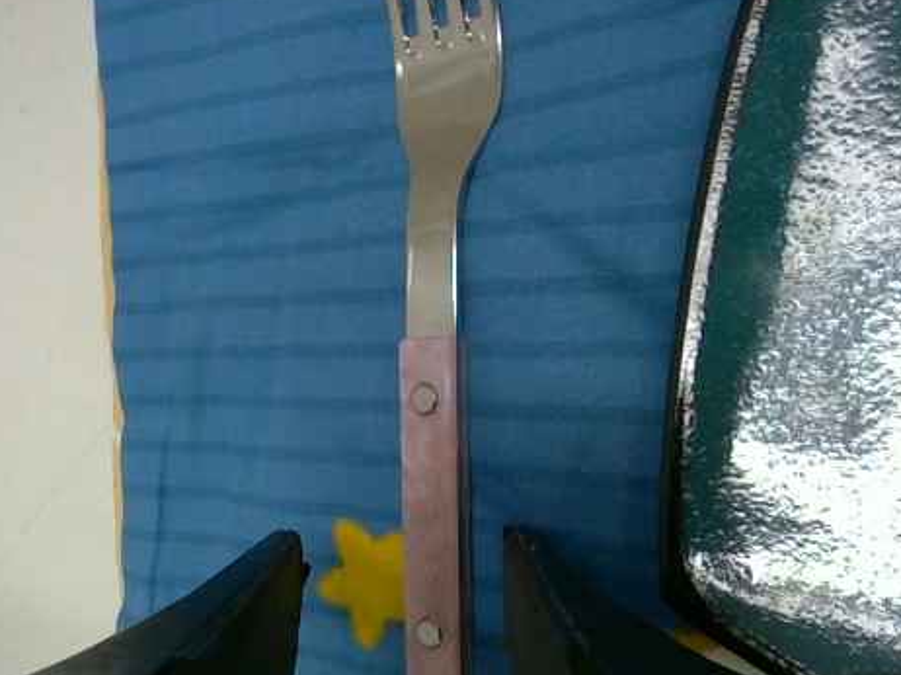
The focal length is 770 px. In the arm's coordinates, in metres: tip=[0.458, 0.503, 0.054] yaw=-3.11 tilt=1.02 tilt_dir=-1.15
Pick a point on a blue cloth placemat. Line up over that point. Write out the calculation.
Blue cloth placemat: at (258, 168)
Spot straight below the gripper: (425, 542)
Gap right in the image: about -0.040 m
Gap up in the image: about 0.084 m
Image right, in the arm's axes = (cos(yaw), sin(yaw)) = (cos(-3.11), sin(-3.11)) = (-1.000, -0.032)
Image up, in the arm's axes = (-sin(yaw), cos(yaw)) = (0.032, -1.000)
Move = gap right * image right + gap up * image up = -0.040 * (-1.000, -0.032) + 0.084 * (0.032, -1.000) = (0.043, -0.083) m
Goal = tip + move = (0.458, 0.503) + (0.043, -0.083) = (0.501, 0.420) m
Distance to move = sqrt(0.043^2 + (-0.083)^2) = 0.093 m
Lined up before the move (within 0.02 m)? 0.093 >= 0.02, so no
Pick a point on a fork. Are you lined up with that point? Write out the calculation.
Fork: at (449, 65)
Spot straight below the gripper: (425, 542)
Gap right in the image: about 0.010 m
Gap up in the image: about 0.094 m
Image right, in the arm's axes = (cos(yaw), sin(yaw)) = (cos(-3.11), sin(-3.11)) = (-1.000, -0.032)
Image up, in the arm's axes = (-sin(yaw), cos(yaw)) = (0.032, -1.000)
Move = gap right * image right + gap up * image up = 0.010 * (-1.000, -0.032) + 0.094 * (0.032, -1.000) = (-0.007, -0.094) m
Goal = tip + move = (0.458, 0.503) + (-0.007, -0.094) = (0.451, 0.409) m
Distance to move = sqrt((-0.007)^2 + (-0.094)^2) = 0.094 m
Lined up (within 0.02 m)? 0.094 >= 0.02, so no
